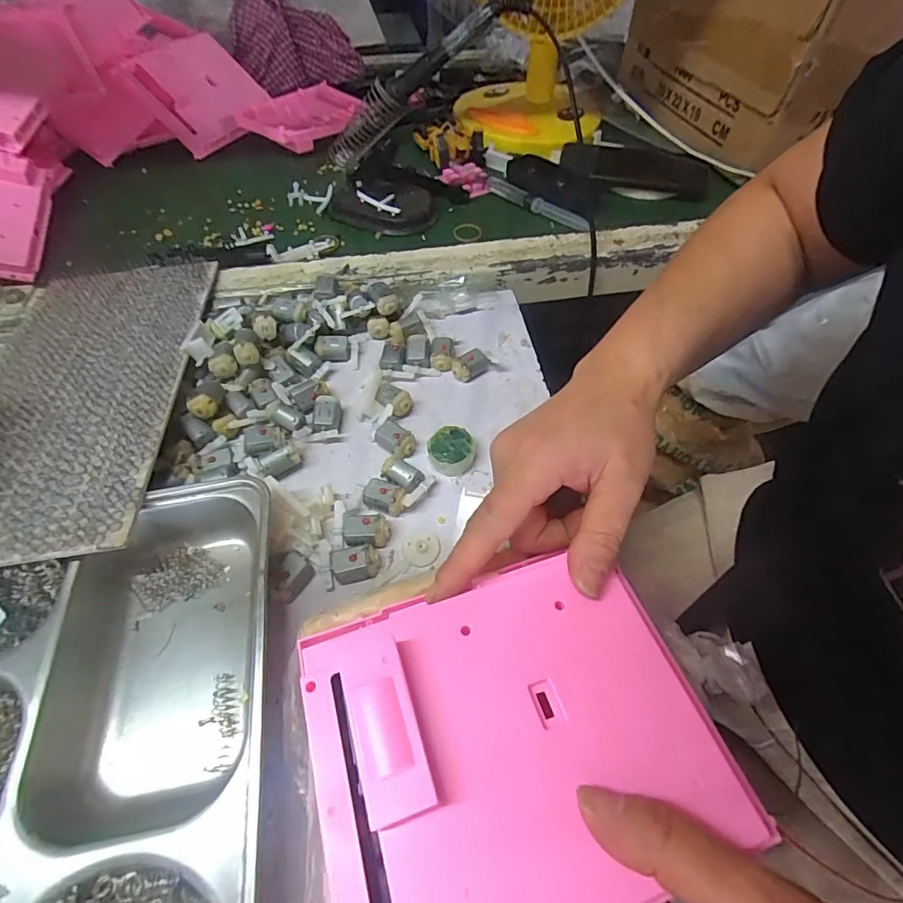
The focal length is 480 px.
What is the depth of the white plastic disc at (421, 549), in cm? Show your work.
Opposite edges: (401, 549), (441, 549)
Actual size ~ 2.5 cm
Apparent size = 441 - 401 = 40 px
Depth = focal length * actual size / apparent size = 480 * 2.5 / 40 = 30.0 cm
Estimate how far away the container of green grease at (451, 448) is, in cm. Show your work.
Opposite edges: (451, 425), (451, 477)
Actual size ~ 3.7 cm
Apparent size = 477 - 425 = 52 px
Depth = focal length * actual size / apparent size = 480 * 3.7 / 52 = 34.2 cm
